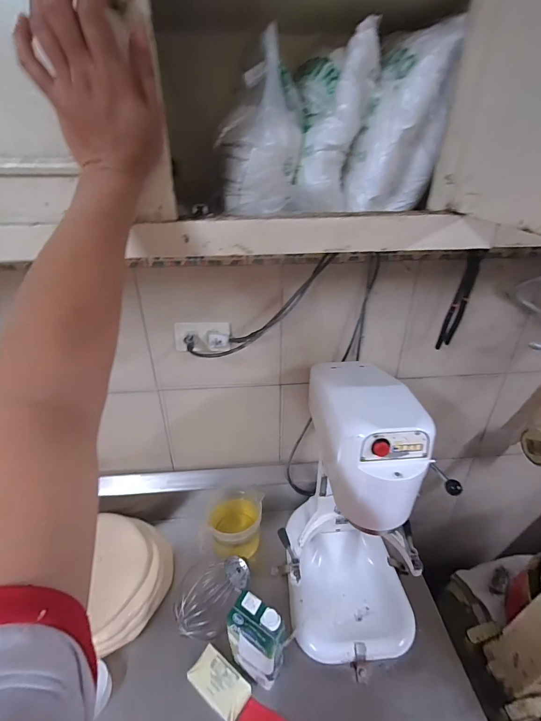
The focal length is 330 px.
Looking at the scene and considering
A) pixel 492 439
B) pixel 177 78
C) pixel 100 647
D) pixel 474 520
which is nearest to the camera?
pixel 177 78

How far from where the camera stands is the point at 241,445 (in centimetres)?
93.3

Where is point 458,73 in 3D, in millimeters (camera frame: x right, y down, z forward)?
(234, -357, 415)

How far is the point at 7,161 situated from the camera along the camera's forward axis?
1.206ft

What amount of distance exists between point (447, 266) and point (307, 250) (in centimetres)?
41.6

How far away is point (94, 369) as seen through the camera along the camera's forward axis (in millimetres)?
270

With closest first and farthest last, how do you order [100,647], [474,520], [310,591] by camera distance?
[100,647] → [310,591] → [474,520]

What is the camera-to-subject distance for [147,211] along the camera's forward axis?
0.408 meters

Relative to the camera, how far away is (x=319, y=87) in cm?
49.5

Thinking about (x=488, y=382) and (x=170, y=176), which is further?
(x=488, y=382)

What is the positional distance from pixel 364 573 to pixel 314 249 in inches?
30.68

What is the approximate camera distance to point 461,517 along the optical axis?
45.69 inches

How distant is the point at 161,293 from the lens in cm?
69.4

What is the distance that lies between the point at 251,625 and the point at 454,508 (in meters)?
0.876

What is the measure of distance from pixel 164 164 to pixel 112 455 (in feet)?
2.241

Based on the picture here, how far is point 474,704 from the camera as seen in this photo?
0.634 m

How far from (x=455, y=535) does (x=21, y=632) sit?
1.363 m

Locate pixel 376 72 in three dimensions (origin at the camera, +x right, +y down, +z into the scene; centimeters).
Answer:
(14.5, -39.5, 45.8)

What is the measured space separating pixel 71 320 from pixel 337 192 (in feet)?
1.460

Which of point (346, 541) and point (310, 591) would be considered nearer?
point (310, 591)

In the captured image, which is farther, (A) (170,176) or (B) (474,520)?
(B) (474,520)

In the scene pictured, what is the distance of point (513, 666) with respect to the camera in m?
0.631

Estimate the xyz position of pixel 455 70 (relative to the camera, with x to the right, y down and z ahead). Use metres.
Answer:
(0.231, -0.362, 0.418)
